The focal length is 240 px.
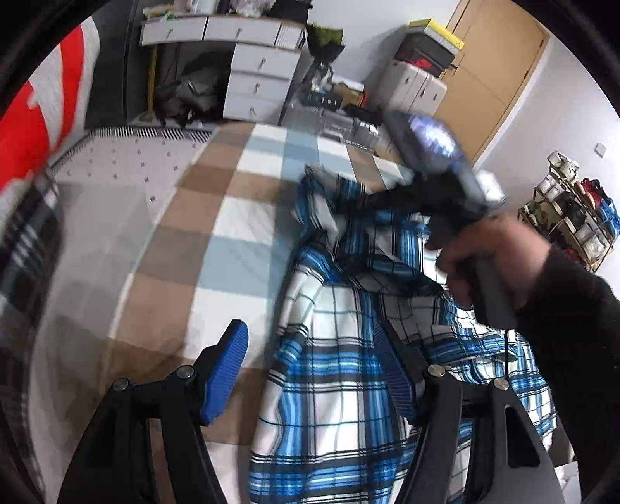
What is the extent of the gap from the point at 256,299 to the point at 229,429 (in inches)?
4.29

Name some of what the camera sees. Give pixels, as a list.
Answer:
- speckled grey floor mat (116, 175)
- shoe rack (574, 209)
- wooden door (496, 78)

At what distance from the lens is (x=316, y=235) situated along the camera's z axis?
0.734ft

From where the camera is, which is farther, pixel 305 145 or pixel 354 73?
pixel 354 73

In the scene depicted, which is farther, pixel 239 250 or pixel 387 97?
pixel 387 97

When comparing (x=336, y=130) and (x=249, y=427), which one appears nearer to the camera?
(x=249, y=427)

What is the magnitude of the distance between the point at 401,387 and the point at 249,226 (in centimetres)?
21.3

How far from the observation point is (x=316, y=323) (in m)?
0.190

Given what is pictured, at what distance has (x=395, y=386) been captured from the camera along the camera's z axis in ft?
0.266

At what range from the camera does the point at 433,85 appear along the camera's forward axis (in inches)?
39.15

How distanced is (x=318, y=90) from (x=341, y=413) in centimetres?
125.6

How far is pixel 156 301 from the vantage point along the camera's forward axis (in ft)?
0.535

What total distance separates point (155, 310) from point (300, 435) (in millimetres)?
144

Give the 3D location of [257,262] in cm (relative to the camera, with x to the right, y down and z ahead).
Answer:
(-5.1, -0.3, 21.9)

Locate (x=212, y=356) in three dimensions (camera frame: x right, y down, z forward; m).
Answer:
(-0.039, 0.036, 0.083)

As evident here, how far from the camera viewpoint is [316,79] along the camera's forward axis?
974mm

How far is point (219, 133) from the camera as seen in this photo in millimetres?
338

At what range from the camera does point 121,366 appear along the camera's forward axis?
0.119 metres
